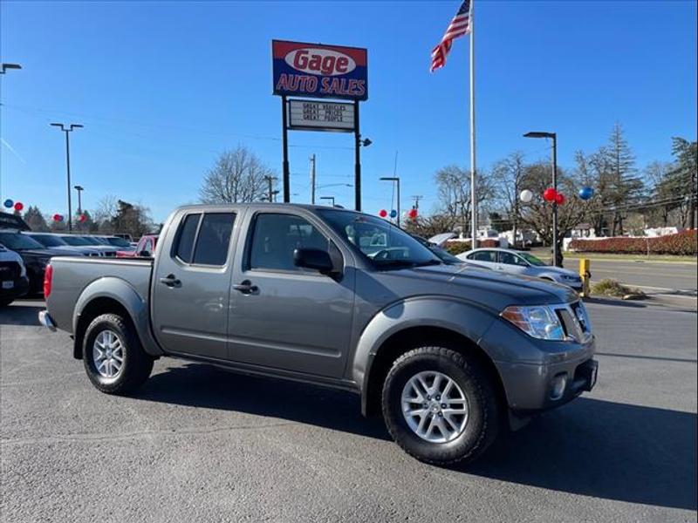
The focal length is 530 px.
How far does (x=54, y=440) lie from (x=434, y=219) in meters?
64.4

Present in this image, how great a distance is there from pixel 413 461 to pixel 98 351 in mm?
3439

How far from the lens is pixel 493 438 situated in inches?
140

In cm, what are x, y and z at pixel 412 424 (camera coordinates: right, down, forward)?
(45, 117, 383)

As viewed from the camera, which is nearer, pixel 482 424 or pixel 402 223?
pixel 482 424

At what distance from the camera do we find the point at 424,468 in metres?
3.72

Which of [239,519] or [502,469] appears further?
[502,469]

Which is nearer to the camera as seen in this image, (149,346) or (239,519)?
(239,519)

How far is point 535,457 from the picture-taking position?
155 inches

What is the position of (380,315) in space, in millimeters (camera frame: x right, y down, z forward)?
(232, 390, 3885)

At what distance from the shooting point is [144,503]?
10.6ft

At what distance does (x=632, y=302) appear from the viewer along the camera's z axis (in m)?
15.0

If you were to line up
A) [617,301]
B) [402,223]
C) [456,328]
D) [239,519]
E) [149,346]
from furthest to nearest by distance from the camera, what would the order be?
[402,223]
[617,301]
[149,346]
[456,328]
[239,519]

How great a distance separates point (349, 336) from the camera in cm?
400

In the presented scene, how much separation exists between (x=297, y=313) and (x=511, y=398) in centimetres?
171

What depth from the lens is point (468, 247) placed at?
32.7 m

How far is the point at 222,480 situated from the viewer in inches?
139

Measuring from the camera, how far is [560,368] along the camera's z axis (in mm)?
3508

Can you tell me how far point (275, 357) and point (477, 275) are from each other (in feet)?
5.71

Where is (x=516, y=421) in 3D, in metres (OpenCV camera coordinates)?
(1.11, 1.06, 3.54)

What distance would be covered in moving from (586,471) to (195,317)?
3328 millimetres

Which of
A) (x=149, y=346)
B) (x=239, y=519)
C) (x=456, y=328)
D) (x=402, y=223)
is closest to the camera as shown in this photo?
(x=239, y=519)

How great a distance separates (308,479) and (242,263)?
6.17ft
